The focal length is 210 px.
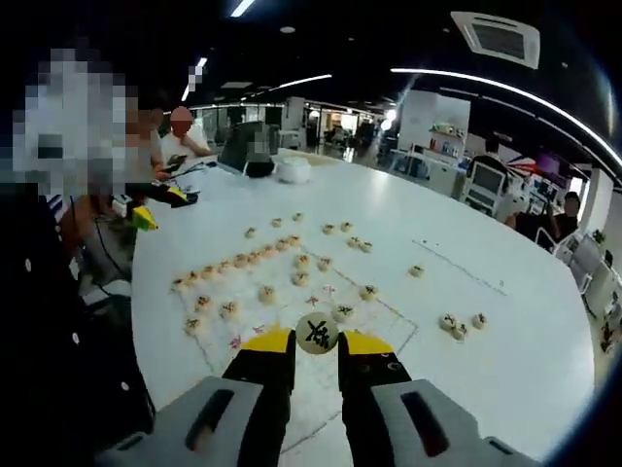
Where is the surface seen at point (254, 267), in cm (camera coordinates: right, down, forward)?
(-10.5, 5.5, 33.6)

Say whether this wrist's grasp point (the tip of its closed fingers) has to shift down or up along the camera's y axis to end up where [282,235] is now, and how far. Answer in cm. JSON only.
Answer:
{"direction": "up", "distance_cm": 5.3}

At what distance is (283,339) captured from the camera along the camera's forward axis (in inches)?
3.60

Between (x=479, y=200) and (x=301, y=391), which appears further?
(x=479, y=200)

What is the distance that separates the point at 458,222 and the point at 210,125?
243.92 inches

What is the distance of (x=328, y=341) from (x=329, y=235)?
0.340m

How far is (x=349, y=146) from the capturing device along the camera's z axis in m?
5.193

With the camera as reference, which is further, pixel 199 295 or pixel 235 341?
pixel 199 295

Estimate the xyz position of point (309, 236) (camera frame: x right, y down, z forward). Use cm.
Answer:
(-1.4, 0.4, 43.5)

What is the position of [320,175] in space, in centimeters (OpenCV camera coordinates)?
(1.8, -26.6, 89.8)

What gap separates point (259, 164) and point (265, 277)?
625 millimetres

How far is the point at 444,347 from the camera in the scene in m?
0.207

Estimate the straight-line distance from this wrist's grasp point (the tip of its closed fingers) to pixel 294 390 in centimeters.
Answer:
11.7

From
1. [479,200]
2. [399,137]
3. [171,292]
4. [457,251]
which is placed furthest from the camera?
[399,137]

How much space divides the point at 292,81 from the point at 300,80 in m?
0.286

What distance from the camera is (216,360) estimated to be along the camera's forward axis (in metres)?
0.182

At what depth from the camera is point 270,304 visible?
0.271 meters

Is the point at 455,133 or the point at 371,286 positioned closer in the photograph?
the point at 371,286

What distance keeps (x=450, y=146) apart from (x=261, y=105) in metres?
5.022

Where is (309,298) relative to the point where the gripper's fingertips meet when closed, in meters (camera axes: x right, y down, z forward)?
(-0.021, 0.036, 0.160)

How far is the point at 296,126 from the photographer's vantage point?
5.231m

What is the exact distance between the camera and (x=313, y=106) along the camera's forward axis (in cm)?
494.1

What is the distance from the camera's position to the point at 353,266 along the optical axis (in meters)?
0.359

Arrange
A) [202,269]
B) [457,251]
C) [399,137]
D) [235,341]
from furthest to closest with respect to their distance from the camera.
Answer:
[399,137], [457,251], [202,269], [235,341]

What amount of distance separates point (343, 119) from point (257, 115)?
8.179ft

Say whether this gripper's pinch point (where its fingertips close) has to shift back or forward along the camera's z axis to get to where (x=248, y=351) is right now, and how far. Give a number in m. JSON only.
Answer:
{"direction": "back", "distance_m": 0.051}

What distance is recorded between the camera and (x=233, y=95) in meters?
4.638
